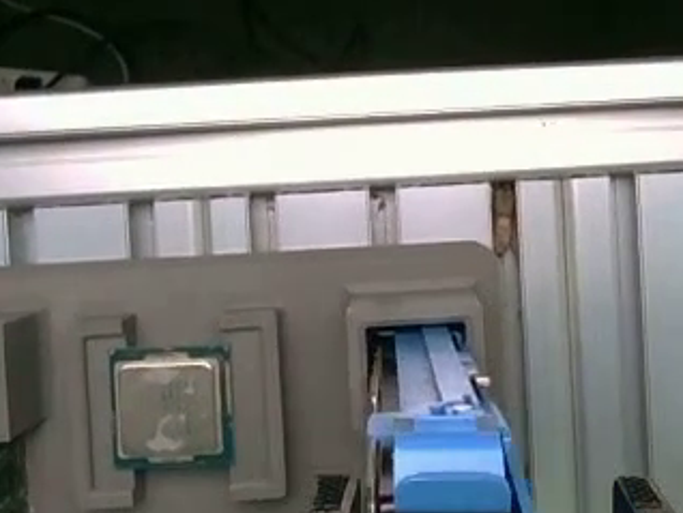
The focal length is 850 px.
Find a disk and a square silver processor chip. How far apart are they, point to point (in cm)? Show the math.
Disk: pixel (447, 479), depth ≈ 13.0 cm
Square silver processor chip: pixel (170, 406), depth ≈ 26.0 cm
Offset across the image ≈ 8.8 cm
Depth offset = 26.0 - 13.0 = 13.0 cm
Straight-line distance = √(offset across the image² + depth offset²) = √(8.8² + 13.0²) = 15.7 cm
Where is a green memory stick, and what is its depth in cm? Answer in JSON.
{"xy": [3, 503], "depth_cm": 25.5}
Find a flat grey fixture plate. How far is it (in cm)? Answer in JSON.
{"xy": [293, 286], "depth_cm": 27.4}
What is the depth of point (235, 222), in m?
0.281
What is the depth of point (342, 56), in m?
1.112
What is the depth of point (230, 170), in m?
0.282
